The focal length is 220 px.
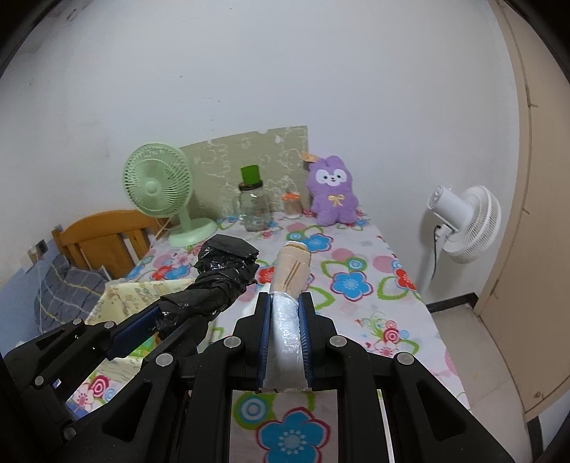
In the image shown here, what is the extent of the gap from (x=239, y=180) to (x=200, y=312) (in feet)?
2.12

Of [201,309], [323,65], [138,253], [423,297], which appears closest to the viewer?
[201,309]

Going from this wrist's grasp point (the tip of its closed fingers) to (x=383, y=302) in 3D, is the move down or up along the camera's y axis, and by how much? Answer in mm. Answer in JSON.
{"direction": "down", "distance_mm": 66}

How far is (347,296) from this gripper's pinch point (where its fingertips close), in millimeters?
274

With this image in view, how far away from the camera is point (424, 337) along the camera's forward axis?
10.42 inches

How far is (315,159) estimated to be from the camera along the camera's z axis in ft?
2.12

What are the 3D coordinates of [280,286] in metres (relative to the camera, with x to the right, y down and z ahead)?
(-0.001, 0.024, 0.122)

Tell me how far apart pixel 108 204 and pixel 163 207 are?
504 millimetres

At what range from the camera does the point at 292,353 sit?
9.8cm

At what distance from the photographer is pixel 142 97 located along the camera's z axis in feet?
1.75

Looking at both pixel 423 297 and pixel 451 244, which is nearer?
pixel 451 244

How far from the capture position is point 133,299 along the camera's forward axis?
0.32 meters

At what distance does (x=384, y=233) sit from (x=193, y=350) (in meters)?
0.82

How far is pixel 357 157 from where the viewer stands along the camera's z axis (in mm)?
656

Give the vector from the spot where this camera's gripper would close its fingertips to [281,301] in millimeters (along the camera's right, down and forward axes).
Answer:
(-2, -6, -14)

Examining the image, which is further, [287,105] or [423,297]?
[423,297]

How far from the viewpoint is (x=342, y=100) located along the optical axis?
1.843 ft

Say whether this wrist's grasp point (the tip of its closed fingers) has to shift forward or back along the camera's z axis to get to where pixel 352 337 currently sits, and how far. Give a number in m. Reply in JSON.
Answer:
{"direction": "forward", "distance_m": 0.169}

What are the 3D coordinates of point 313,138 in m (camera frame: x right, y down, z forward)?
(0.095, -0.334, 0.633)

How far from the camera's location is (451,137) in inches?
22.51

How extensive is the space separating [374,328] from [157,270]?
0.53 m

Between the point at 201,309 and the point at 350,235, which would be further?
the point at 350,235

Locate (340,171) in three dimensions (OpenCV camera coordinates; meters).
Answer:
(0.171, -0.218, 0.616)

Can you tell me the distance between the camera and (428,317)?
29.4 cm

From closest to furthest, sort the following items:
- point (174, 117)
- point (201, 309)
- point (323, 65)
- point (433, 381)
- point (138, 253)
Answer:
point (433, 381), point (201, 309), point (323, 65), point (174, 117), point (138, 253)

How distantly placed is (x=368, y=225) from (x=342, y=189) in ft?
0.42

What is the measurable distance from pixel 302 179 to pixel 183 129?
447mm
